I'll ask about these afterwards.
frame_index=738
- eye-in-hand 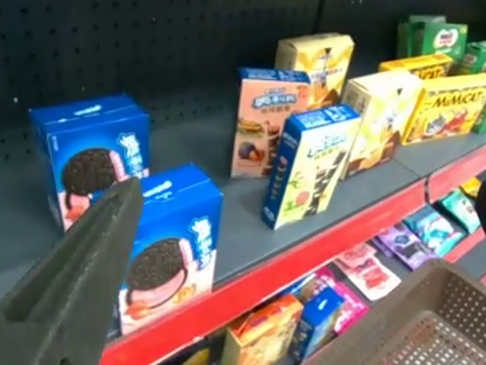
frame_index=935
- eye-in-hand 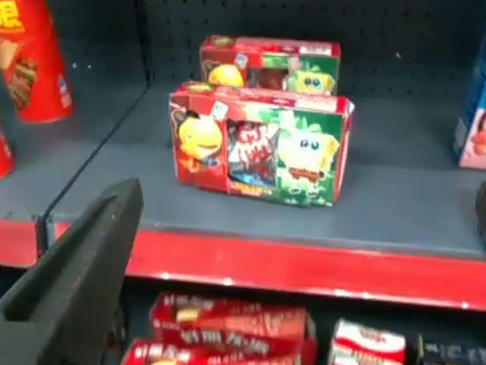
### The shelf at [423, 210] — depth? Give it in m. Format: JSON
{"result_m": 0.402}

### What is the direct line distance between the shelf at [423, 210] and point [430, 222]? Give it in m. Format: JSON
{"result_m": 0.016}

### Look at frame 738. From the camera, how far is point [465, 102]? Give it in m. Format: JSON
{"result_m": 0.754}

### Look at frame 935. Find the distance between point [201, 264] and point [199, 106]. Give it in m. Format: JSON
{"result_m": 0.147}

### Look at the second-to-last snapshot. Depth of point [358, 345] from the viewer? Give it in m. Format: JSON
{"result_m": 0.538}

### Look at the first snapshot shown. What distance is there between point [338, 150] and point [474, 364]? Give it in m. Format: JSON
{"result_m": 0.388}

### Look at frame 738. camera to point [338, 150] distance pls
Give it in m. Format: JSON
{"result_m": 0.508}

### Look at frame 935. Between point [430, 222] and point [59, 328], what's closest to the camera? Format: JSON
{"result": "point [59, 328]"}

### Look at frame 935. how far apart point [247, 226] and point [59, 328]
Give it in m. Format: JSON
{"result_m": 0.326}

